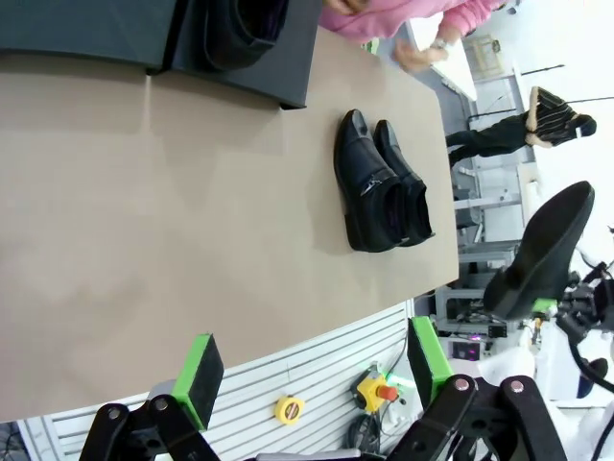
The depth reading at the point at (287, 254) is 21.1 inches.
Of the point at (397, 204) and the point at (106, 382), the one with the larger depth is the point at (397, 204).
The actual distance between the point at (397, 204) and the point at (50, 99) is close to 22.1 inches.
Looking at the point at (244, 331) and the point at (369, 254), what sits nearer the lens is the point at (244, 331).
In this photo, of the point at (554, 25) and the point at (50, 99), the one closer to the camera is the point at (50, 99).
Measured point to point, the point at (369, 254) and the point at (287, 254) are 8.5 inches apart.
